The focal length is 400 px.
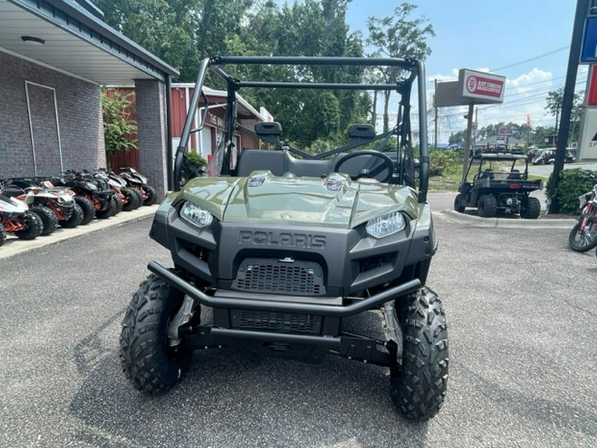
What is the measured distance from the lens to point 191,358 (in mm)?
2459

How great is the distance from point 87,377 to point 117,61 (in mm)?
7940

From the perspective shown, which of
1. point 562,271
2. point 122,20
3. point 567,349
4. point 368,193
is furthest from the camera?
point 122,20

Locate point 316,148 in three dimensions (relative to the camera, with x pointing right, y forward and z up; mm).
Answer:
(1028, 22536, 4184)

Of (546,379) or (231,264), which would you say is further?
(546,379)

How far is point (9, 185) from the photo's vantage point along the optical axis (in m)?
6.48

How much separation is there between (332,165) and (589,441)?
2.23 metres

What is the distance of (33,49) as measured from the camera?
7632mm

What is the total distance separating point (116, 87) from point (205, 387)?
1484 cm

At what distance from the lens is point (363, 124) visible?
3.50 meters

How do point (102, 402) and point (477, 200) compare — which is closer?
point (102, 402)

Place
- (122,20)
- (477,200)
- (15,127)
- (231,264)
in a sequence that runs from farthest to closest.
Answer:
(122,20), (477,200), (15,127), (231,264)

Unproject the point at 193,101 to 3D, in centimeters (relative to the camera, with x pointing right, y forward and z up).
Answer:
(-69, 267, 81)

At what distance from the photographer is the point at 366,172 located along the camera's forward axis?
3.11 metres

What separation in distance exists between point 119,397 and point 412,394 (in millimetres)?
1543

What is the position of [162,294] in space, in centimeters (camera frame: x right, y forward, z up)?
(-71, 213, -37)

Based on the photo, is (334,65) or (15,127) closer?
(334,65)

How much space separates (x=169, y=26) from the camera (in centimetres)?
2622

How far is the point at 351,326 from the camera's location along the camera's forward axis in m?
3.12

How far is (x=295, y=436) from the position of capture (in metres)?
1.95

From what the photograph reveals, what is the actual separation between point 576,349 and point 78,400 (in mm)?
3274

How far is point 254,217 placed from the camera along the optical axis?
75.9 inches

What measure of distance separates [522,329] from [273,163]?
94.3 inches
